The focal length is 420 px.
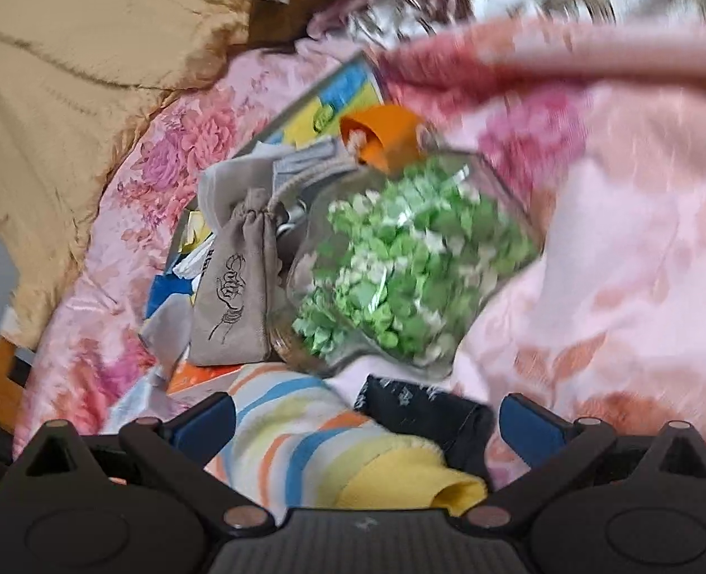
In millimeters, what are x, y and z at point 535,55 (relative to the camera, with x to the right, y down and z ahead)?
(108, -141, 204)

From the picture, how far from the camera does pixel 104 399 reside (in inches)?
18.21

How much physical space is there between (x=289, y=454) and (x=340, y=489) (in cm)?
4.0

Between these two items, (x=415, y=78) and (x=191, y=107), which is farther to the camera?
(x=191, y=107)

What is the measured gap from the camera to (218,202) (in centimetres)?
32.3

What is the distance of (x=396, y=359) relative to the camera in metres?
0.23

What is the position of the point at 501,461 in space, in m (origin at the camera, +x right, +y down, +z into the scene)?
(0.063, 0.074, 0.157)

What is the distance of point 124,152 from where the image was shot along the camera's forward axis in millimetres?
803

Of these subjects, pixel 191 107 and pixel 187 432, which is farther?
pixel 191 107

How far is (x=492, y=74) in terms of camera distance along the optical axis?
0.25 meters

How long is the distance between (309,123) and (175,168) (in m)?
0.39

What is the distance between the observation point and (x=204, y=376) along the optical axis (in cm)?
30.4

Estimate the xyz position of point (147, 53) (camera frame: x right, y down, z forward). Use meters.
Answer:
(-0.499, -0.563, 0.795)

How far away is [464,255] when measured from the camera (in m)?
0.21

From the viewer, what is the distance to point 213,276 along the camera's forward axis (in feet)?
0.99

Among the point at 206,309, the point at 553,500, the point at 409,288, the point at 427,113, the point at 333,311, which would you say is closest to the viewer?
the point at 553,500

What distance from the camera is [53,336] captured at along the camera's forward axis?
0.56m

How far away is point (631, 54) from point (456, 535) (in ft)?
0.72

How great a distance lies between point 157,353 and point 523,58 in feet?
1.21

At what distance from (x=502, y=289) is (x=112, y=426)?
42.0cm

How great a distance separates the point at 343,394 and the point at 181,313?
0.632 ft

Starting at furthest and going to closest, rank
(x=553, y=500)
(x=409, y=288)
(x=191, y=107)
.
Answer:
(x=191, y=107) → (x=409, y=288) → (x=553, y=500)

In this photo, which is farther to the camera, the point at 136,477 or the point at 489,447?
the point at 489,447
